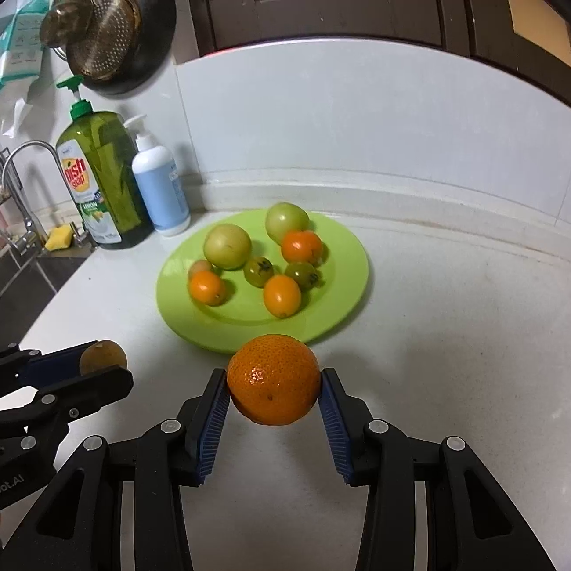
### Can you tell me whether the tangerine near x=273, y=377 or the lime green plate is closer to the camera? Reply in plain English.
The tangerine is nearer the lens.

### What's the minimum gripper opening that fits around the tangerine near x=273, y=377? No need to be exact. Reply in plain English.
I'd put it at 39 millimeters.

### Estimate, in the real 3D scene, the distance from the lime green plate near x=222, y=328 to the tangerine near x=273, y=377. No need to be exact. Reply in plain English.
The distance is about 136 millimeters.

